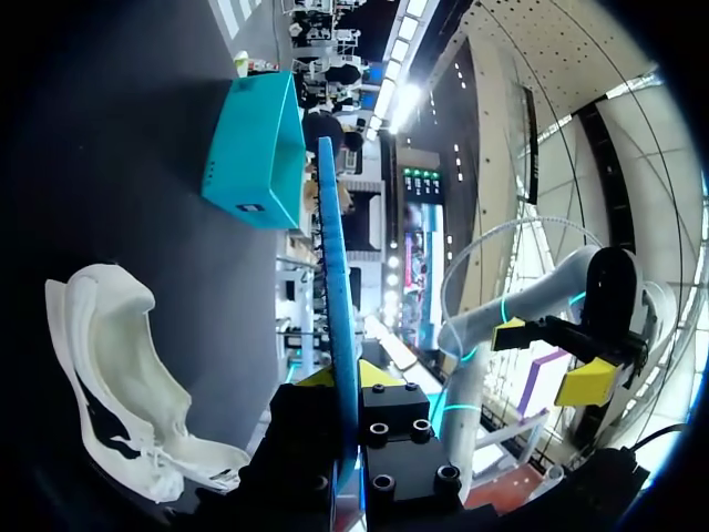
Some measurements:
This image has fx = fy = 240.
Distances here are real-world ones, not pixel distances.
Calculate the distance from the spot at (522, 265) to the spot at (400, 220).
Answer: 366.5 cm.
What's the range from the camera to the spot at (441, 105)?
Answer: 570.9 cm.
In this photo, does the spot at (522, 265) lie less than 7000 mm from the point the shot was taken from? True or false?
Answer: True.
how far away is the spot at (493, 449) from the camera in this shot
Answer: 211.2 cm.
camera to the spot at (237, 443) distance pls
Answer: 43.2 cm.
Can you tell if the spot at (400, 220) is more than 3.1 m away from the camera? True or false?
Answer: True.
